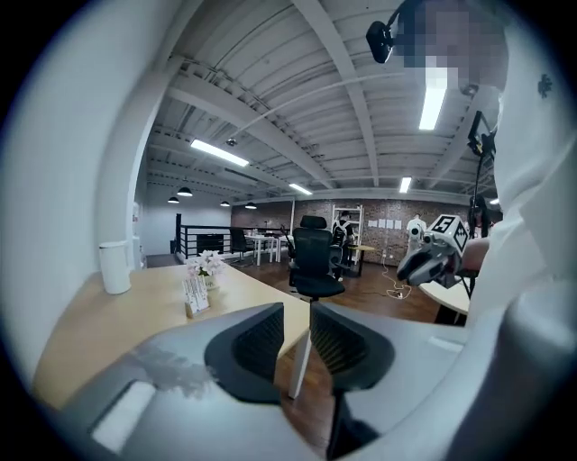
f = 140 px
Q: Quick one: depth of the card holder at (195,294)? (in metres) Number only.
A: 0.40
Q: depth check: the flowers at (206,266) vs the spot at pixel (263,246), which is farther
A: spot at pixel (263,246)
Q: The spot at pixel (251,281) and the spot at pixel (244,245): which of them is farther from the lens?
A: spot at pixel (244,245)
